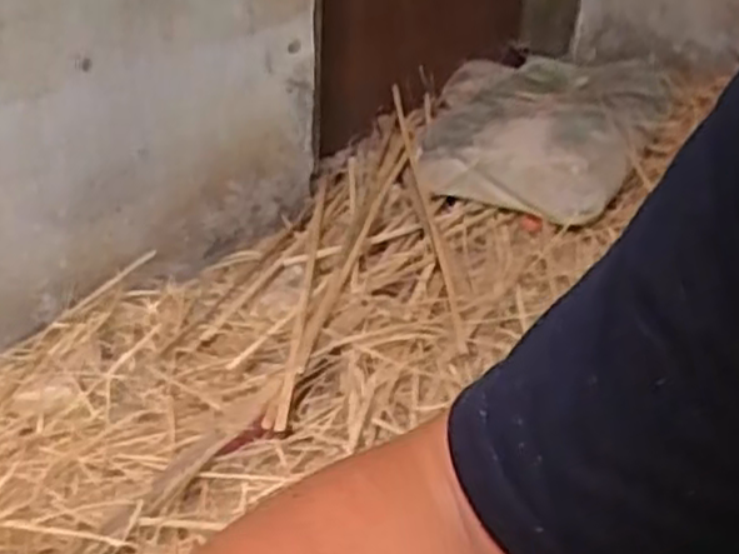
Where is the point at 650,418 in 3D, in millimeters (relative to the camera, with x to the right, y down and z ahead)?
(80, 40, 273)

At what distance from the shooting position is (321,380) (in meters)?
1.09

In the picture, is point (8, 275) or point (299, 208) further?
point (299, 208)

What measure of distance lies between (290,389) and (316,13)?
0.54 metres

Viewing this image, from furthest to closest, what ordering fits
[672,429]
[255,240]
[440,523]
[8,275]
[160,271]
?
[255,240] > [160,271] > [8,275] > [440,523] > [672,429]

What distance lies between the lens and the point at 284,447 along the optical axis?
101.4 cm

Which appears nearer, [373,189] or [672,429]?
[672,429]

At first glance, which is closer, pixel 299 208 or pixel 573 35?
pixel 299 208

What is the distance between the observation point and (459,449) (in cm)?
32.0

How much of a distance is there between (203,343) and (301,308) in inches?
5.16

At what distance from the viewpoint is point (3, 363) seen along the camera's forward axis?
1.09 meters

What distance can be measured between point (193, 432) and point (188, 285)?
0.885 ft

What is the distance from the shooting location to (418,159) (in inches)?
57.99

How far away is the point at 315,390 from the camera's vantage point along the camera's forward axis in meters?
1.08

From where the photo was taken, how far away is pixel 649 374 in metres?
0.27

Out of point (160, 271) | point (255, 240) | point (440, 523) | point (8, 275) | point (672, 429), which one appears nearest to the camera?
point (672, 429)

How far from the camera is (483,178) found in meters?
1.47

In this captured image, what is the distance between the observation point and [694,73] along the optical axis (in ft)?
5.90

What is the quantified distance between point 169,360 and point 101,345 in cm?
8.1

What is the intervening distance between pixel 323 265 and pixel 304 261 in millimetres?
29

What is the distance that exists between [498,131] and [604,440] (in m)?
1.27

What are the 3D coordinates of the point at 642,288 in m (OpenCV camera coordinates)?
(0.080, 0.003, 0.280)

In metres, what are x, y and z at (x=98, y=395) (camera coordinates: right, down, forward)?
(-0.301, 0.132, 1.063)
